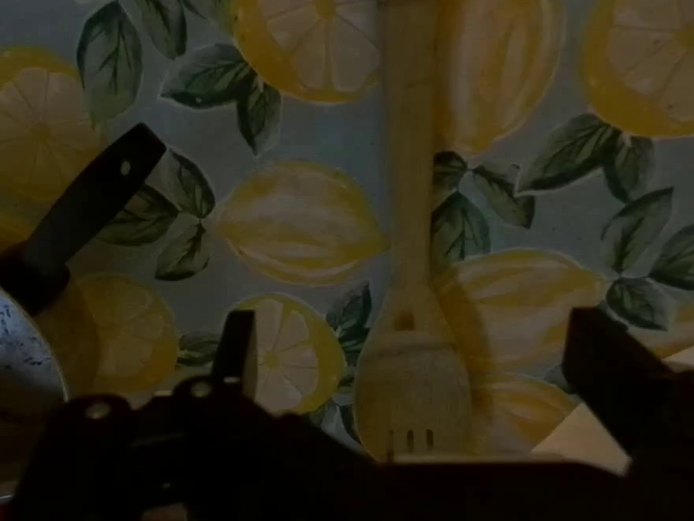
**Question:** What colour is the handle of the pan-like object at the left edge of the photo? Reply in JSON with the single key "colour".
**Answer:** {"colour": "black"}

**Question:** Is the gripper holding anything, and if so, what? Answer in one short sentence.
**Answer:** The gripper's jaws are open and don't appear to be holding anything.

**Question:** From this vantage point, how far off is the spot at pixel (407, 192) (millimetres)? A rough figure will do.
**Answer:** About 278mm.

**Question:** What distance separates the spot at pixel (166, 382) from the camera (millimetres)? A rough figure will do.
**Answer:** About 344mm.

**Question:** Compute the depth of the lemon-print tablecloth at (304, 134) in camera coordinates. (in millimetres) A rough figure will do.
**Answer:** About 275mm.

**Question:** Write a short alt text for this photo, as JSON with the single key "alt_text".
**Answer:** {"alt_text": "Dim view from a gripper camera of a kitchen utensil and part of a pan on a fruit-patterned cloth."}

